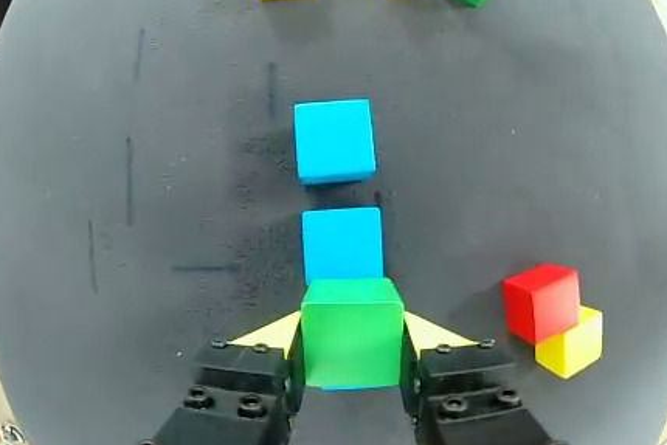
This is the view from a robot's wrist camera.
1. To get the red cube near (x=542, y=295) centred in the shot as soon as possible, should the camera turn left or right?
Right.
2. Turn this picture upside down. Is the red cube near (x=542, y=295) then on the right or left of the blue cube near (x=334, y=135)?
Left.
